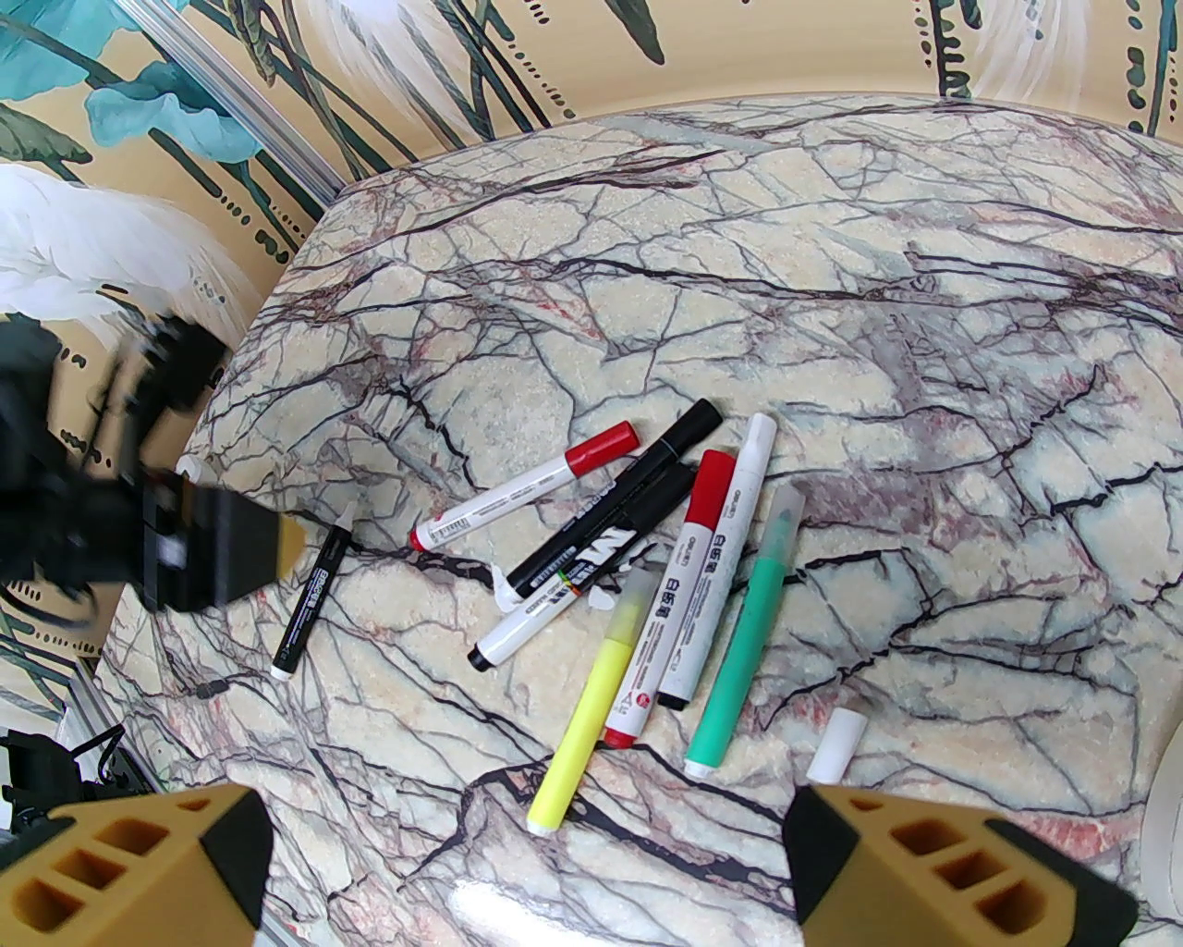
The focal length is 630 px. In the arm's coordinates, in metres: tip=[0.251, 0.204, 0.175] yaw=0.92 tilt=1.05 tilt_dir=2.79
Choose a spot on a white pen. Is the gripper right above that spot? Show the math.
White pen: pixel (713, 590)
Going straight down, the gripper lands at: (739, 775)
Offset right in the picture: about -0.003 m
Offset up in the picture: about 0.081 m
Picture right, in the arm's axes = (cos(yaw), sin(yaw)) = (cos(0.92), sin(0.92)) = (0.606, 0.796)
Picture up, in the arm's axes = (-sin(yaw), cos(yaw)) = (-0.796, 0.606)
Move = offset right * picture right + offset up * picture up = -0.003 * (0.606, 0.796) + 0.081 * (-0.796, 0.606) = (-0.066, 0.047) m
New position = tip + move = (0.251, 0.204) + (-0.066, 0.047) = (0.185, 0.251) m
Length of the move = sqrt((-0.066)^2 + 0.047^2) = 0.081 m
Lined up (within 0.02 m)? 0.081 >= 0.02, so no
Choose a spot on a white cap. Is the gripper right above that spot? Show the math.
White cap: pixel (844, 731)
Going straight down, the gripper lands at: (739, 775)
Offset right in the picture: about 0.046 m
Offset up in the picture: about 0.010 m
Picture right, in the arm's axes = (cos(yaw), sin(yaw)) = (cos(0.92), sin(0.92)) = (0.606, 0.796)
Picture up, in the arm's axes = (-sin(yaw), cos(yaw)) = (-0.796, 0.606)
Move = offset right * picture right + offset up * picture up = 0.046 * (0.606, 0.796) + 0.010 * (-0.796, 0.606) = (0.020, 0.043) m
New position = tip + move = (0.251, 0.204) + (0.020, 0.043) = (0.271, 0.247) m
Length of the move = sqrt(0.020^2 + 0.043^2) = 0.047 m
Lined up (within 0.02 m)? 0.047 >= 0.02, so no
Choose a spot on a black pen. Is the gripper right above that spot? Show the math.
Black pen: pixel (338, 537)
Going straight down, the gripper lands at: (739, 775)
Offset right in the picture: about -0.243 m
Offset up in the picture: about 0.159 m
Picture right, in the arm's axes = (cos(yaw), sin(yaw)) = (cos(0.92), sin(0.92)) = (0.606, 0.796)
Picture up, in the arm's axes = (-sin(yaw), cos(yaw)) = (-0.796, 0.606)
Move = offset right * picture right + offset up * picture up = -0.243 * (0.606, 0.796) + 0.159 * (-0.796, 0.606) = (-0.274, -0.097) m
New position = tip + move = (0.251, 0.204) + (-0.274, -0.097) = (-0.023, 0.107) m
Length of the move = sqrt((-0.274)^2 + (-0.097)^2) = 0.291 m
Lined up (within 0.02 m)? 0.291 >= 0.02, so no
